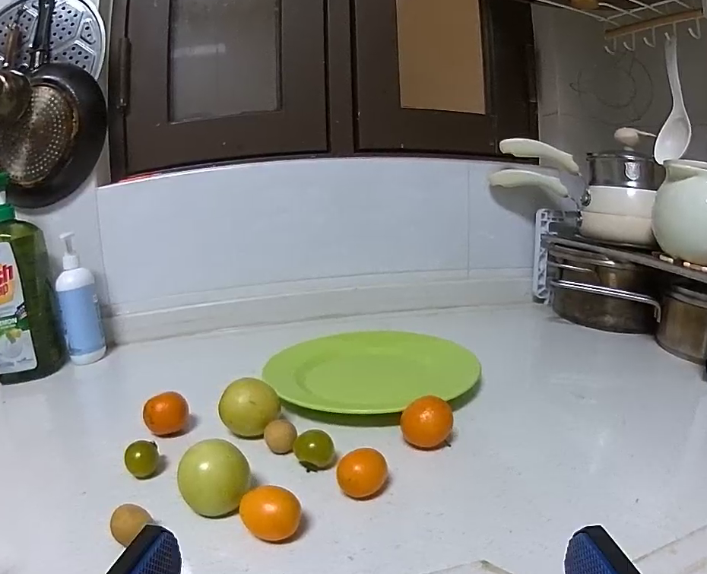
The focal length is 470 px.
- Range to point <96, 474>? I need it in inches.
- Around 12.4 inches.
- Does the gap between the lens and point <207, 296> exceed 10 inches?
- Yes.
- Farther one, point <686, 306> or point <276, 214>?
- Point <276, 214>.
